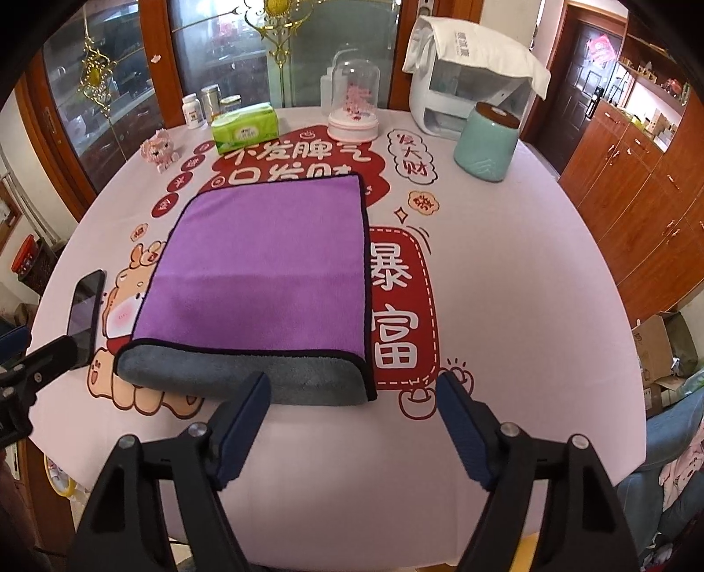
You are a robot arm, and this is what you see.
| the spot at pixel (301, 296) range from camera | 290 mm |
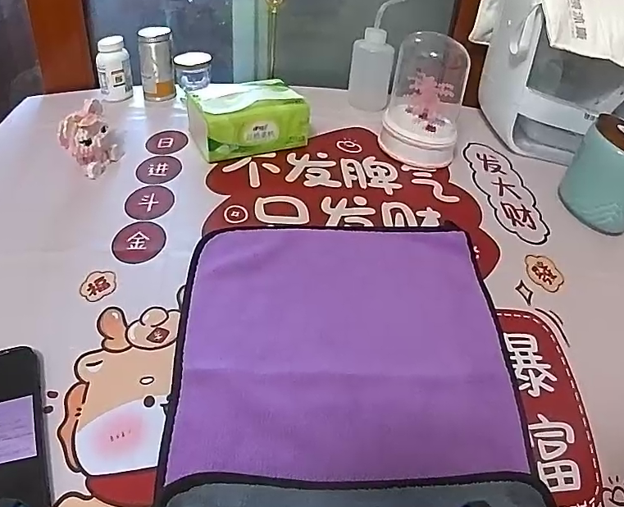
| the spot at pixel (341, 26) range from camera | 801 mm |
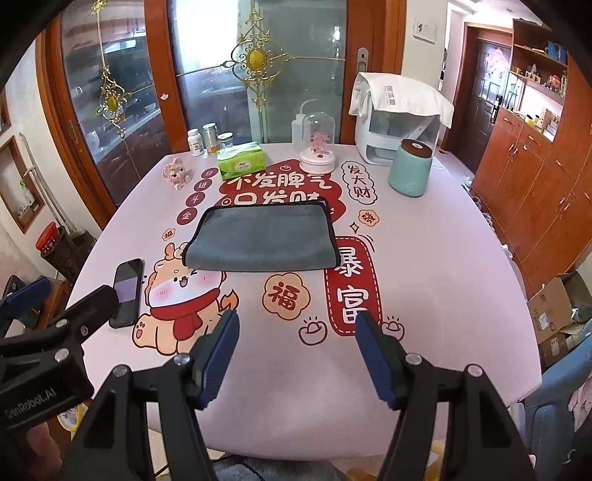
| the spot at pixel (376, 399) range from camera | 266 mm |
